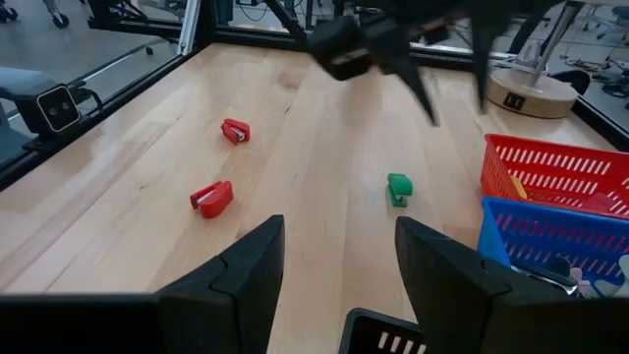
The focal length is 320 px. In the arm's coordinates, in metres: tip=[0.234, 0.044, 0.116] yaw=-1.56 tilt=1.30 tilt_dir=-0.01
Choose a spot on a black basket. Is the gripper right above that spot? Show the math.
Black basket: pixel (376, 333)
Going straight down, the gripper lands: below the image
Offset right in the image: about 0.029 m
Offset up in the image: about 0.010 m
Image right, in the arm's axes = (cos(yaw), sin(yaw)) = (cos(-1.56), sin(-1.56)) = (0.011, -1.000)
Image up, in the arm's axes = (-sin(yaw), cos(yaw)) = (1.000, 0.011)
Move = offset right * image right + offset up * image up = 0.029 * (0.011, -1.000) + 0.010 * (1.000, 0.011) = (0.010, -0.029) m
Target = tip + move = (0.234, 0.044) + (0.010, -0.029) = (0.244, 0.015) m
Length of the move = sqrt(0.010^2 + (-0.029)^2) = 0.031 m
Lined up (within 0.02 m)? 0.031 >= 0.02, so no
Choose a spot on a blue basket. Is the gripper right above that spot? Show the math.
Blue basket: pixel (532, 232)
Going straight down, the gripper lands: below the image
Offset right in the image: about 0.175 m
Offset up in the image: about 0.102 m
Image right, in the arm's axes = (cos(yaw), sin(yaw)) = (cos(-1.56), sin(-1.56)) = (0.011, -1.000)
Image up, in the arm's axes = (-sin(yaw), cos(yaw)) = (1.000, 0.011)
Move = offset right * image right + offset up * image up = 0.175 * (0.011, -1.000) + 0.102 * (1.000, 0.011) = (0.104, -0.174) m
Target = tip + move = (0.234, 0.044) + (0.104, -0.174) = (0.338, -0.130) m
Length of the move = sqrt(0.104^2 + (-0.174)^2) = 0.203 m
Lined up (within 0.02 m)? 0.203 >= 0.02, so no
